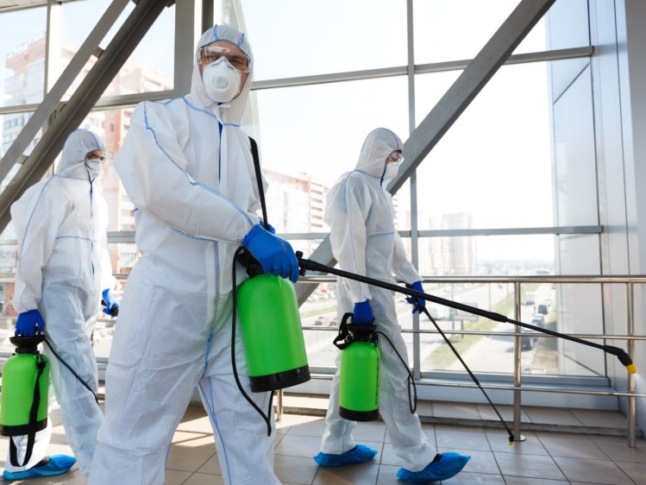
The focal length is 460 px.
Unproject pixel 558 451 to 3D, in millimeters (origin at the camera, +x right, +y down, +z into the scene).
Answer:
(1105, 983, 2179)

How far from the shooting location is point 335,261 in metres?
2.65

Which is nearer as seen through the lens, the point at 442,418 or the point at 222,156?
the point at 222,156

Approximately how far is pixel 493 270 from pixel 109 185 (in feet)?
9.67

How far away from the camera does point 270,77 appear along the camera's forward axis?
3339mm

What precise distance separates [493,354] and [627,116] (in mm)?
1608

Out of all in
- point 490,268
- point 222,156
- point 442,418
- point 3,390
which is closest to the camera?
point 222,156

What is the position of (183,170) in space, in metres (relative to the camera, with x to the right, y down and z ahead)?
(-0.30, -0.15, 0.97)

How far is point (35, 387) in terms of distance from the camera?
5.75 ft

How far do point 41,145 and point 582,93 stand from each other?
3659 mm

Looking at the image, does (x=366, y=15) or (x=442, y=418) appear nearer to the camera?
(x=442, y=418)

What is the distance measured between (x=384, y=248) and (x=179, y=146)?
3.83 ft

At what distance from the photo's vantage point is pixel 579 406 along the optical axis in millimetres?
2785

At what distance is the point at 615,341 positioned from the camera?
8.97 feet

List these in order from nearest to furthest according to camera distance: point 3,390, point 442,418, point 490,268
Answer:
1. point 3,390
2. point 442,418
3. point 490,268

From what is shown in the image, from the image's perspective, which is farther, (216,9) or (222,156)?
(216,9)

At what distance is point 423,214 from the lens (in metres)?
3.10

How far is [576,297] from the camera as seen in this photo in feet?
9.60

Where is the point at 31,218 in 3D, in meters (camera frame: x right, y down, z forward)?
(-1.16, -0.09, 1.78)

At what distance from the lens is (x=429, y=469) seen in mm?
1828

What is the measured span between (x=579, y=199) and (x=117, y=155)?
2.79 metres

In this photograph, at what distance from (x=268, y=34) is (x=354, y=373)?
8.74 ft

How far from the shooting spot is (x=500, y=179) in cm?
304
